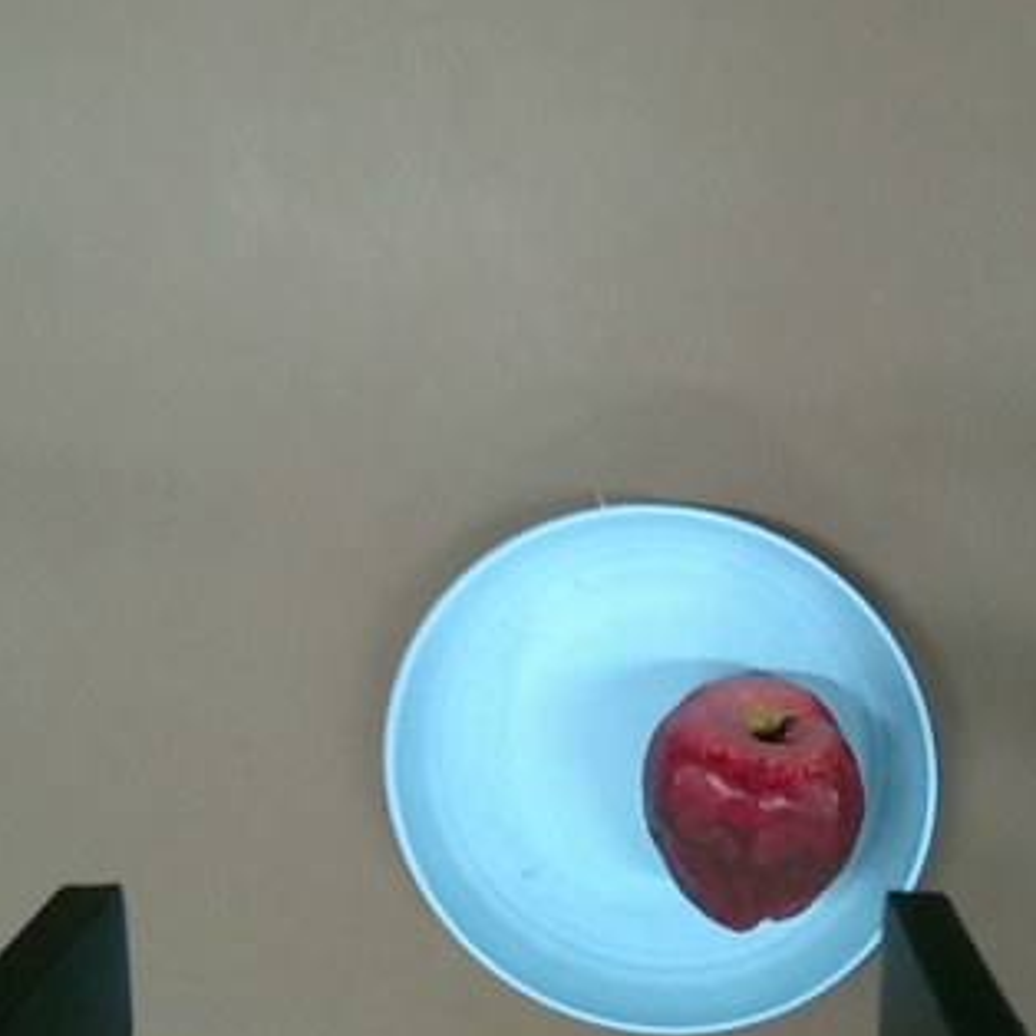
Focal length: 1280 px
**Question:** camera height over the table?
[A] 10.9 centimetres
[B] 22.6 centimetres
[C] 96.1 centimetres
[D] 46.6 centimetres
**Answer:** [D] 46.6 centimetres

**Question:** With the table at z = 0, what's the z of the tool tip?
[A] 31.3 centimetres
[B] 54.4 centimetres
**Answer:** [A] 31.3 centimetres

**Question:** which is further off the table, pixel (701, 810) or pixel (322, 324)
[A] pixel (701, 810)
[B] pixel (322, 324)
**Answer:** [A] pixel (701, 810)

